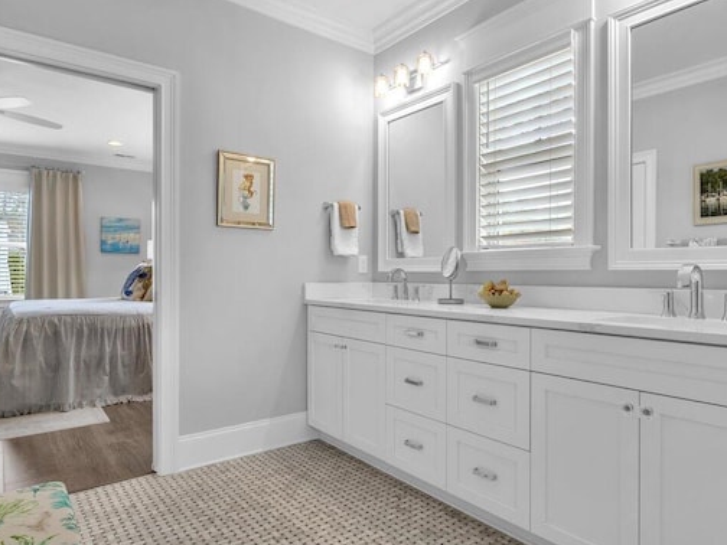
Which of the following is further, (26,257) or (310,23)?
(26,257)

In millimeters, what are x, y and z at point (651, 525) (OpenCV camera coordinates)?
(865, 761, 1508)

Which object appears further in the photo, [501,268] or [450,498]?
[501,268]

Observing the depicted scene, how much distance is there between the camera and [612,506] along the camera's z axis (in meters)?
1.61

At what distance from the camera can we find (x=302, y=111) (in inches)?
128

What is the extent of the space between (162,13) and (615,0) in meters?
2.24

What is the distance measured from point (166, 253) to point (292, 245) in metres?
0.77

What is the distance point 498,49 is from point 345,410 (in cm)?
213

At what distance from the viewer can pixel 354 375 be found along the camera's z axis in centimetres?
280

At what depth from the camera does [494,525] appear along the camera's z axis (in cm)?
211

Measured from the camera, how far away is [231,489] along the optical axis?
8.28 feet

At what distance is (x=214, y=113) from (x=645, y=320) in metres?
2.40

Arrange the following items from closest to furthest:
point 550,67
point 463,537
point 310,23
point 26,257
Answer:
1. point 463,537
2. point 550,67
3. point 310,23
4. point 26,257

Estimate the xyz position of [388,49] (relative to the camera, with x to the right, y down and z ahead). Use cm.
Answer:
(17, -151, 349)

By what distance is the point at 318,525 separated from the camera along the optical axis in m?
2.14

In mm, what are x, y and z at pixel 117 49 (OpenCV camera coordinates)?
(-1242, -1125, 2625)

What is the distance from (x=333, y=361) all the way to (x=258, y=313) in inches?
21.2

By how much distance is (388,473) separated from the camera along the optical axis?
267 cm

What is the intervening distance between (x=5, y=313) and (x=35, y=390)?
83 centimetres

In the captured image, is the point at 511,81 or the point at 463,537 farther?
the point at 511,81

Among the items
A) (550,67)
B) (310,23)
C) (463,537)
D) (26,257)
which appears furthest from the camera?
(26,257)

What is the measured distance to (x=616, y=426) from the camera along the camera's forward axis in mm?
1599

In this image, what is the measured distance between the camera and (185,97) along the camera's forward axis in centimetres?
282
